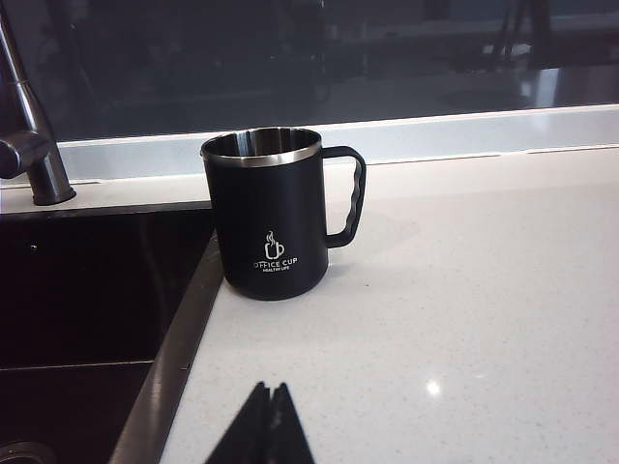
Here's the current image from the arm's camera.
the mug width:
12 centimetres
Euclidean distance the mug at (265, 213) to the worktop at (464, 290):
15 centimetres
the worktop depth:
32 centimetres
